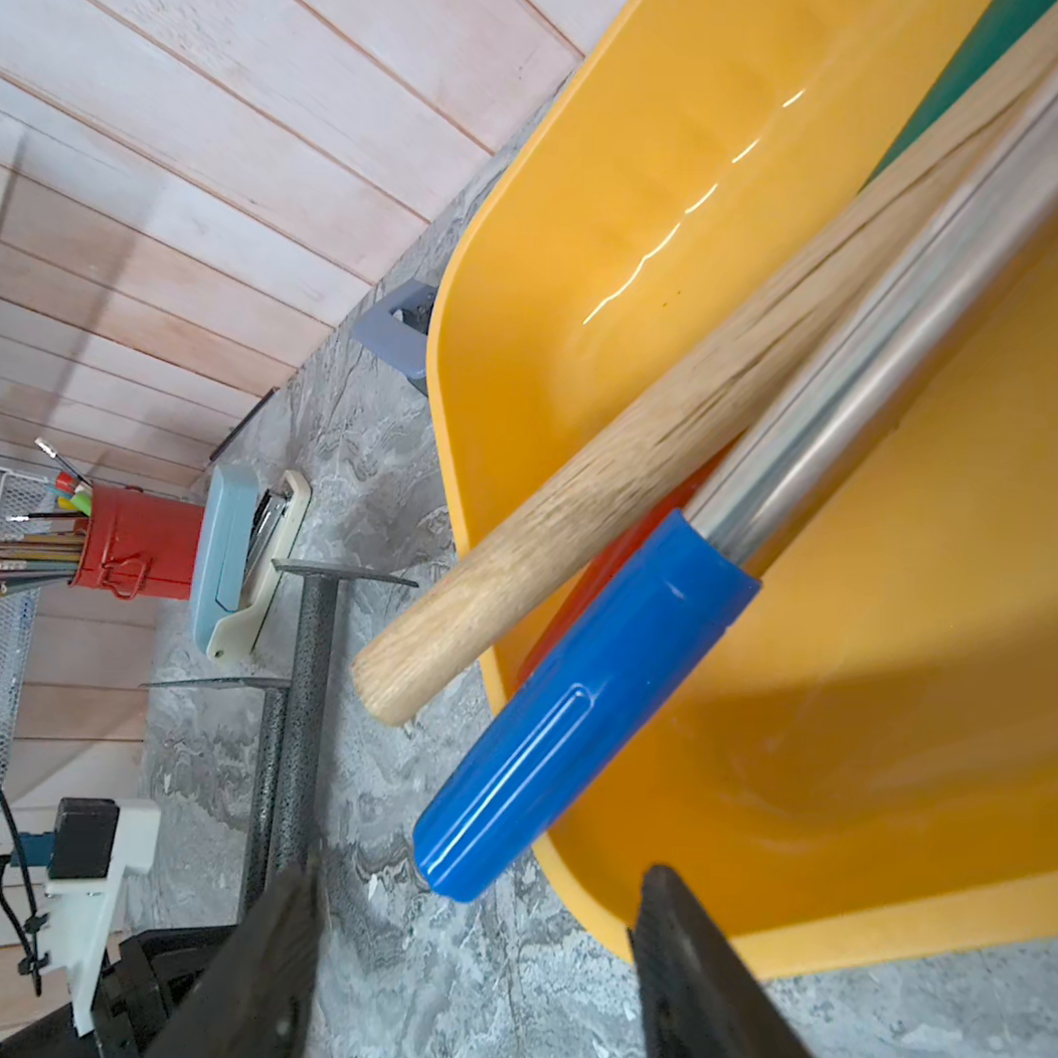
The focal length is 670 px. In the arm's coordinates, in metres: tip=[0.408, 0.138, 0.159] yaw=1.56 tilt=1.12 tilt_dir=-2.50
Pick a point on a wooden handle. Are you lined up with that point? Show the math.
Wooden handle: at (694, 409)
Going straight down, the gripper lands at: (904, 851)
Offset right in the picture: about 0.004 m
Offset up in the picture: about 0.093 m
Picture right, in the arm's axes = (cos(yaw), sin(yaw)) = (cos(1.56), sin(1.56)) = (0.011, 1.000)
Picture up, in the arm's axes = (-sin(yaw), cos(yaw)) = (-1.000, 0.011)
Move = offset right * picture right + offset up * picture up = 0.004 * (0.011, 1.000) + 0.093 * (-1.000, 0.011) = (-0.093, 0.005) m
New position = tip + move = (0.408, 0.138) + (-0.093, 0.005) = (0.315, 0.143) m
Distance to move = sqrt((-0.093)^2 + 0.005^2) = 0.093 m
Lined up (within 0.02 m)? 0.093 >= 0.02, so no
